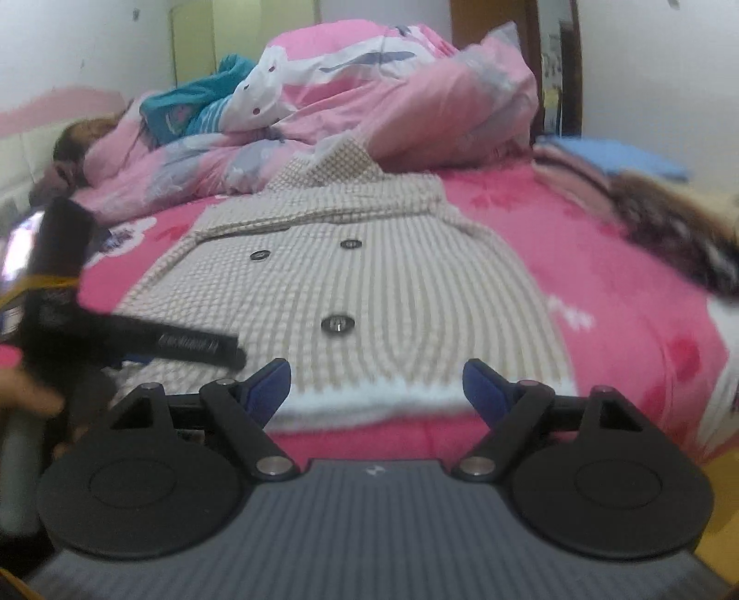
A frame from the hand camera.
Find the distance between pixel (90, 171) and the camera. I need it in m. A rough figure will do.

About 0.79 metres.

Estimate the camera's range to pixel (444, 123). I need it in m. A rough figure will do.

About 0.63 metres.

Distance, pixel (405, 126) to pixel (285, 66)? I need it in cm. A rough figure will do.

About 44 centimetres.

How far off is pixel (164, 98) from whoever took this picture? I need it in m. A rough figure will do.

About 0.79 metres.

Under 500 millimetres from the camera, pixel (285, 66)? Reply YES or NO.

NO.

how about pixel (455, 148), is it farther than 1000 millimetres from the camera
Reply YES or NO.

NO.

